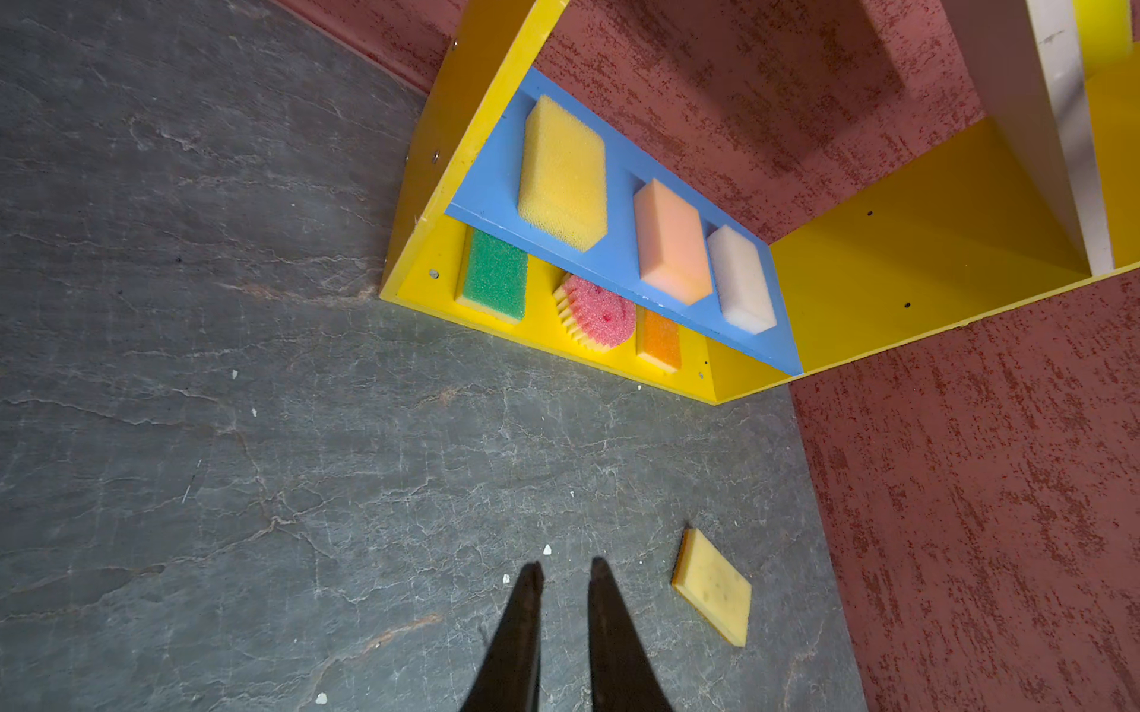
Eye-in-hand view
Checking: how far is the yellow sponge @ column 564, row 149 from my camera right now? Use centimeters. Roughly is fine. The yellow sponge @ column 564, row 149 sits about 33 centimeters away.
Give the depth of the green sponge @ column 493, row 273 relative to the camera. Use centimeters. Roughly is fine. Roughly 42 centimeters from the viewpoint.
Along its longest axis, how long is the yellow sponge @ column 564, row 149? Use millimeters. Somewhere around 115 millimeters.
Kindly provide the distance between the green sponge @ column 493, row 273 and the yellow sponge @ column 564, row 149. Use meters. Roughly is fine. Roughly 0.14 meters.
